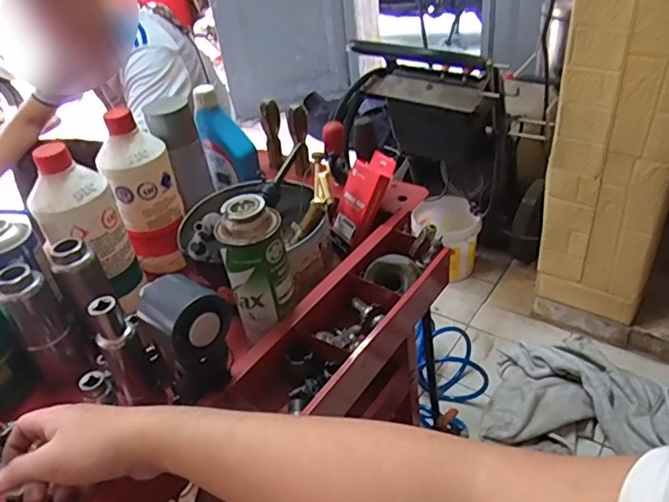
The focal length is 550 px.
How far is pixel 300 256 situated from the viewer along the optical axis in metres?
0.663

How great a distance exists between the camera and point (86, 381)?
578mm

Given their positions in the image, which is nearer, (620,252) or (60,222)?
(60,222)

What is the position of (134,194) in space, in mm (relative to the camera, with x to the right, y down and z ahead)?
(-257, -73, 704)

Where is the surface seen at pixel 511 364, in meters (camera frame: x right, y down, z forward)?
(0.443, 0.284, 1.369)

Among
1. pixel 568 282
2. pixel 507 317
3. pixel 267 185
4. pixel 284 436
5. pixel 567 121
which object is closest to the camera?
pixel 284 436

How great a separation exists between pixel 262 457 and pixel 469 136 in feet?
4.055

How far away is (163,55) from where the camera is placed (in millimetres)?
1354

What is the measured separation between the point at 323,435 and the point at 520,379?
3.569 ft

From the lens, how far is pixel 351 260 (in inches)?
25.77

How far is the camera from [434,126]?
4.887 feet

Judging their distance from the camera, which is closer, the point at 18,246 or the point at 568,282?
the point at 18,246

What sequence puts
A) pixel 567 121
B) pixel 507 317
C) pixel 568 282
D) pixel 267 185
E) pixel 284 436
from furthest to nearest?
pixel 507 317 → pixel 568 282 → pixel 567 121 → pixel 267 185 → pixel 284 436

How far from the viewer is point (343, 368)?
525 mm

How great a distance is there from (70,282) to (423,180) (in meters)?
1.410

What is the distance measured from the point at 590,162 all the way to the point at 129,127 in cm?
99.3

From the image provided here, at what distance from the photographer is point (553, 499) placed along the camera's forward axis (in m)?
0.265

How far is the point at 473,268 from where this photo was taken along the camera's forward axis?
175.5cm

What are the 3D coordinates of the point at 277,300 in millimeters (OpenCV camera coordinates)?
(-61, 53, 582)

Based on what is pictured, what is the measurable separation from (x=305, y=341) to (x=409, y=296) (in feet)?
0.416

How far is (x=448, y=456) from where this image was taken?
31.5 centimetres

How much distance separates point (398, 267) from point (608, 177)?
812mm

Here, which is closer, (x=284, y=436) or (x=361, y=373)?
(x=284, y=436)
